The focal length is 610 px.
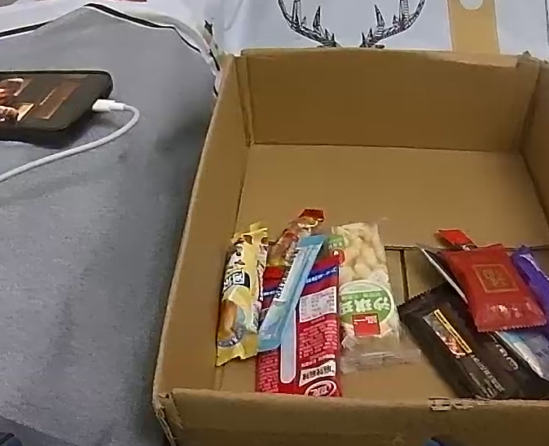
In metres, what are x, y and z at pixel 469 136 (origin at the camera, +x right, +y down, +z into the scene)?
(0.181, -0.083, 0.541)

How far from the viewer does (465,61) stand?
49.1cm

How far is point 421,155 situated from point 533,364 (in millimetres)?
248

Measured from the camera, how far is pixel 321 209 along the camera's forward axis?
1.552 feet

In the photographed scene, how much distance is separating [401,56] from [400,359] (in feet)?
0.843

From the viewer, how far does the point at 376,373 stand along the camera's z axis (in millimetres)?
382

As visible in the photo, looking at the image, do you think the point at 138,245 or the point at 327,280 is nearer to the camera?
the point at 138,245

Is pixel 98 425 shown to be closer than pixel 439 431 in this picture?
No

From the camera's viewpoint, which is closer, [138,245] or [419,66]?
[138,245]

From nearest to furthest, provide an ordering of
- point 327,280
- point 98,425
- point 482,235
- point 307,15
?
point 98,425
point 327,280
point 482,235
point 307,15

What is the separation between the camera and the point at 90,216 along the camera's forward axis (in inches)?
13.99

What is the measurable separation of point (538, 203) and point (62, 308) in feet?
1.286

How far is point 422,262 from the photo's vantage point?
17.99 inches

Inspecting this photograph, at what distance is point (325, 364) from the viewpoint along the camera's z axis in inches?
14.15

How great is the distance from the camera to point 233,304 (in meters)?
0.399

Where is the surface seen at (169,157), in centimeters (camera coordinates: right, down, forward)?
(-7.7, -4.9, 44.5)

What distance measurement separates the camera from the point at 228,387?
14.96 inches

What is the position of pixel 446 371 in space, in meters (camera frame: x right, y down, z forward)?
(0.113, 0.094, 0.375)

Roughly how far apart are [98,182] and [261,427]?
187 millimetres

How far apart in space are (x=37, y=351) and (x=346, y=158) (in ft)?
1.132

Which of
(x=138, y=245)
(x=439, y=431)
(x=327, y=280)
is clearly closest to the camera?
(x=439, y=431)

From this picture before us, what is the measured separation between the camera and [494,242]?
0.465 meters

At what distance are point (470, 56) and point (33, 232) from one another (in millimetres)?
379
